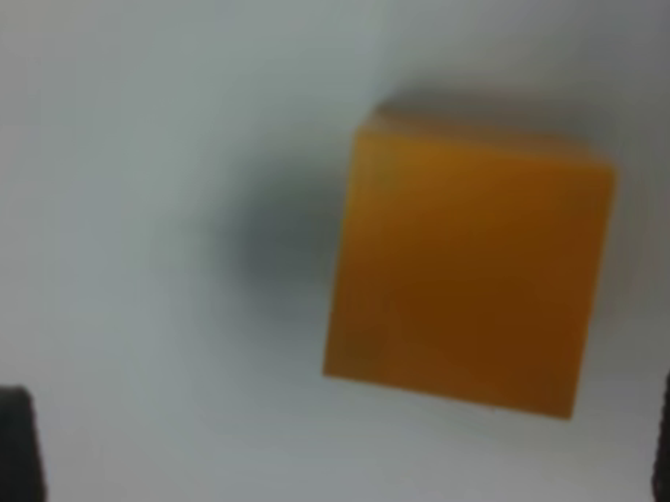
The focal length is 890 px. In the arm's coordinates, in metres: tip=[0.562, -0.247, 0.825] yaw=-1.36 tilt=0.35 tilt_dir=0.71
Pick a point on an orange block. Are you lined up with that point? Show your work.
Orange block: at (475, 228)
Going straight down, the gripper lands at: (342, 378)
Offset right in the picture: about 0.020 m
Offset up in the picture: about 0.024 m
Picture right, in the arm's axes = (cos(yaw), sin(yaw)) = (cos(-1.36), sin(-1.36)) = (0.209, -0.978)
Picture up, in the arm's axes = (-sin(yaw), cos(yaw)) = (0.978, 0.209)
Move = offset right * picture right + offset up * picture up = 0.020 * (0.209, -0.978) + 0.024 * (0.978, 0.209) = (0.028, -0.015) m
Goal = tip + move = (0.562, -0.247) + (0.028, -0.015) = (0.590, -0.262) m
Distance to move = sqrt(0.028^2 + (-0.015)^2) = 0.032 m
Lined up (within 0.02 m)? 0.032 >= 0.02, so no
